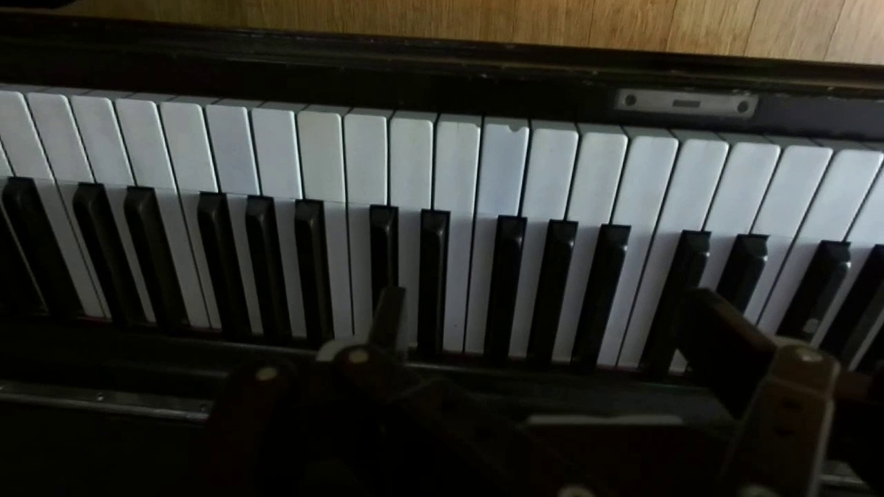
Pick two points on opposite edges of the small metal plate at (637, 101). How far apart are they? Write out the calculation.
True span: about 6.7 cm
Opposite edges: (617, 100), (755, 106)
Apparent span = sqrt((755 - 617)^2 + (106 - 100)^2) = 138 px
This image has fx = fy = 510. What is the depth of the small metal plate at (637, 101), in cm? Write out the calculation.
Depth = focal length * true span / apparent span = 510 * 6.7 / 138 = 24.8 cm
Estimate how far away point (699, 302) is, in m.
0.147
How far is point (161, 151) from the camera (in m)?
0.265
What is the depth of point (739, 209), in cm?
25.3
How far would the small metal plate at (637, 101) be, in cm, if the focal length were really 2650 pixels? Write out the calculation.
Depth = focal length * true span / apparent span = 2650 * 6.7 / 138 = 128.7 cm
